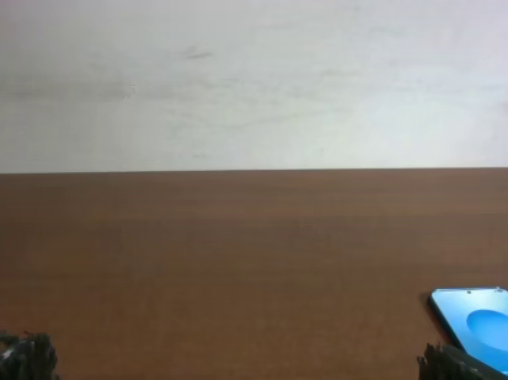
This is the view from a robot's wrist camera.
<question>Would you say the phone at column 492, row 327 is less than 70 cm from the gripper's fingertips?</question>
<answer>Yes</answer>
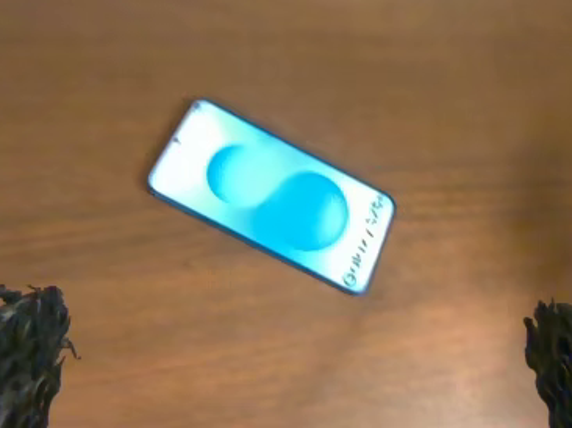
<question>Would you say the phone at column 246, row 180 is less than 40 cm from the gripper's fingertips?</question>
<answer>Yes</answer>
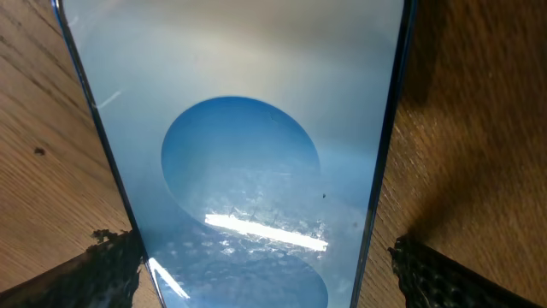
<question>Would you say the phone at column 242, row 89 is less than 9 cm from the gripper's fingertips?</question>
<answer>Yes</answer>
